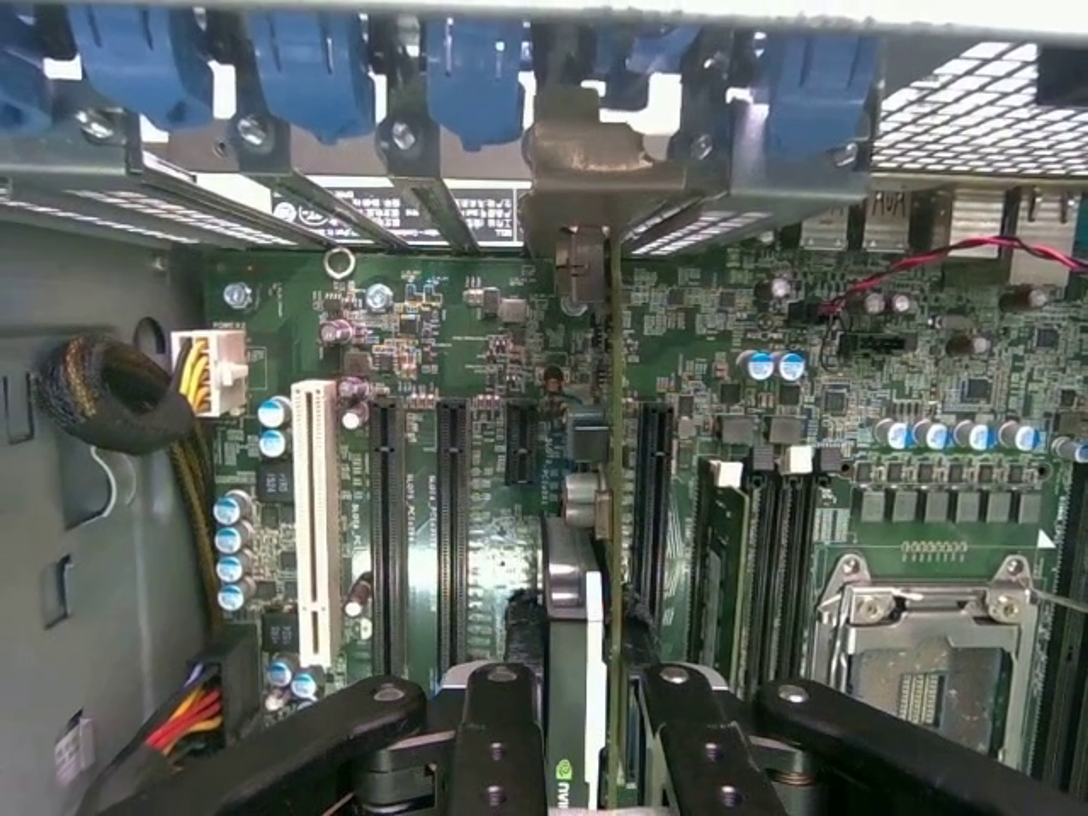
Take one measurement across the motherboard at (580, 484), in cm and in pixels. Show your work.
True size ≈ 27.4 cm
Endpoints: (216, 459), (1065, 518)
Size in the image = sqrt((1065 - 216)^2 + (518 - 459)^2) = 851 px
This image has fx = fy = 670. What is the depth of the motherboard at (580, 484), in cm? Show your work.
Distance = focal length * true size / size in the image = 670 * 27.4 / 851 = 21.6 cm
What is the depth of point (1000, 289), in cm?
20.6
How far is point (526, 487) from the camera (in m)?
0.210
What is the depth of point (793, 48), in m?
0.077
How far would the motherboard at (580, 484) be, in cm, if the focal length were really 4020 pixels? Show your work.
Distance = focal length * true size / size in the image = 4020 * 27.4 / 851 = 129.4 cm
